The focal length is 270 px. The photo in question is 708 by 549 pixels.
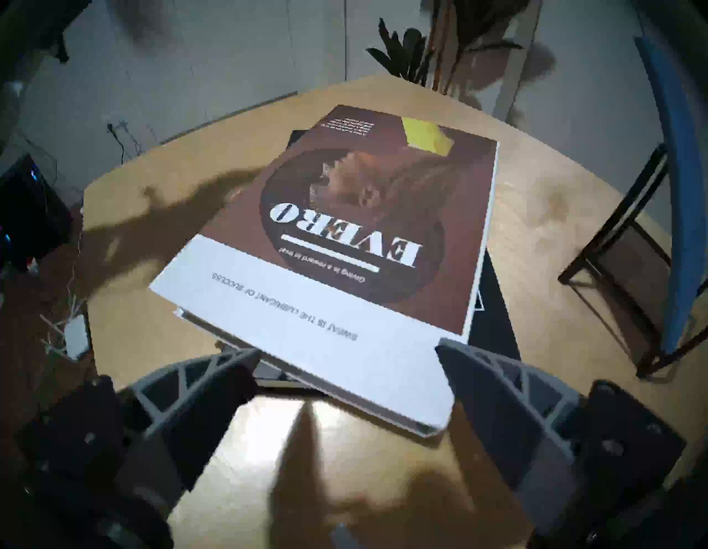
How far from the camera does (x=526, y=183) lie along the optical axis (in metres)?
0.30

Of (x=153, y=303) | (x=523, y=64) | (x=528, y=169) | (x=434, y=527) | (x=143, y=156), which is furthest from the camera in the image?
(x=523, y=64)

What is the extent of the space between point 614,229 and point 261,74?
8.093 ft

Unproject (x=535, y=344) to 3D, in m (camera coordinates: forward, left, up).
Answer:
(0.189, -0.139, -0.053)

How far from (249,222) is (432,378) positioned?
13.0 centimetres

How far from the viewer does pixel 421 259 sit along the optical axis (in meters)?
0.14

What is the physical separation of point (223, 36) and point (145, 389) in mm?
2399

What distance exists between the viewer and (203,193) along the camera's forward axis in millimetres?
298

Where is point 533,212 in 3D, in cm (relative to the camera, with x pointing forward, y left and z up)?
(27.2, -19.8, 6.7)

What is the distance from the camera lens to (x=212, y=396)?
0.08 metres

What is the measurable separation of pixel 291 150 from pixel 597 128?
139.9cm

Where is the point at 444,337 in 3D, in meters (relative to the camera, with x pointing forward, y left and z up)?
(0.109, -0.038, -0.026)

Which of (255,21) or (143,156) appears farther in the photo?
(255,21)

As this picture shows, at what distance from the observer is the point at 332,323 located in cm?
11.5

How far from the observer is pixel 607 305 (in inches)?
8.06

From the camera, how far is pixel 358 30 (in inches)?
60.69

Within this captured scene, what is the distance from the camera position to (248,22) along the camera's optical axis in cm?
157.8

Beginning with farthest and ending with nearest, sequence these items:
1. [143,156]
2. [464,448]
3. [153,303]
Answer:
[143,156] > [153,303] > [464,448]

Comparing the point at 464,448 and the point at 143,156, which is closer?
the point at 464,448

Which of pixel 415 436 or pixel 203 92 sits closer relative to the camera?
pixel 415 436

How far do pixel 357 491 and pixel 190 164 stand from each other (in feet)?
1.31

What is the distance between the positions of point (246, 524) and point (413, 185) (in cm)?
23.6

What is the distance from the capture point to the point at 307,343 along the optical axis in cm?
11.2
